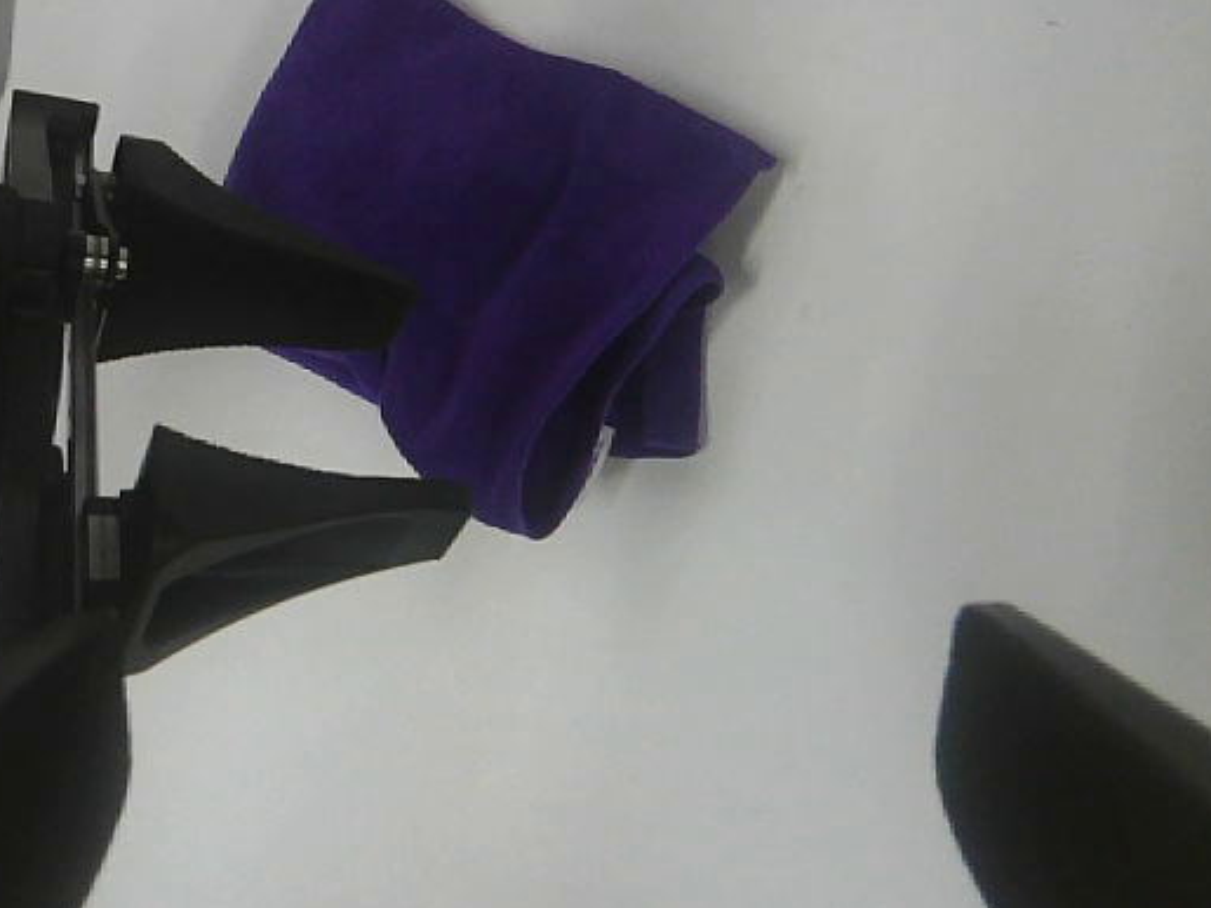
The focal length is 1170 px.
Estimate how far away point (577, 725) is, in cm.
38.6
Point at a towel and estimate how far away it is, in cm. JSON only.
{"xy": [509, 266], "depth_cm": 38.7}
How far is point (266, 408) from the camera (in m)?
0.42
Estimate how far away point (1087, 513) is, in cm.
35.4
